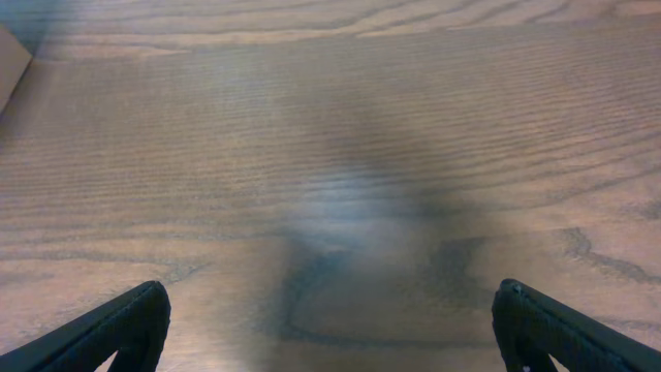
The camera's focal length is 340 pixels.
### closer to camera: point 337,107 or point 621,329? Answer in a sentence.
Point 621,329 is closer.

### Judging from the image, how far is point 337,107 from point 490,158? Use mm. Tell me briefly.
Roughly 109 mm.

### How far does point 621,329 sit from point 337,182? Use mm. Tell me briefly.
Estimated: 166 mm.

### What distance is point 337,182 from the camera at? Use mm. Tell me briefly.
Maybe 212 mm.

### Tell me how far it is between point 374,43 and point 286,265. Use mm. Tell me briefly.
About 192 mm, straight-line.

